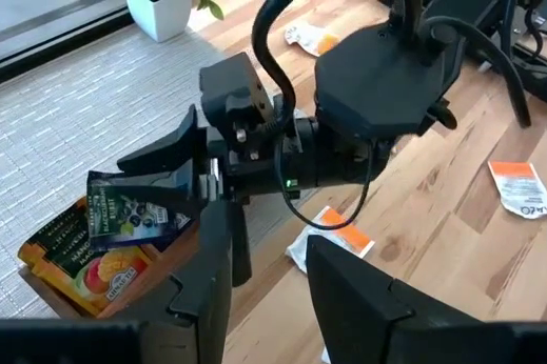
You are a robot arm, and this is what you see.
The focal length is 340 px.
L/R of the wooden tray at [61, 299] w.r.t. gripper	left
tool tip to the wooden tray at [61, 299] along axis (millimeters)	125
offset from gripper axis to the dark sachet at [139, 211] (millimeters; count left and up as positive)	(102, -62)
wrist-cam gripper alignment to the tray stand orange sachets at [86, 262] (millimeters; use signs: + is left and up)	(139, -93)
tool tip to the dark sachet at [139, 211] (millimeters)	212
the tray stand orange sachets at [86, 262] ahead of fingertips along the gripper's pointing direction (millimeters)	144
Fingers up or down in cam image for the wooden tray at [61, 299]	down
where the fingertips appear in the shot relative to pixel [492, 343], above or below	above
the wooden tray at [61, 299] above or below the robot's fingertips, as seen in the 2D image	below
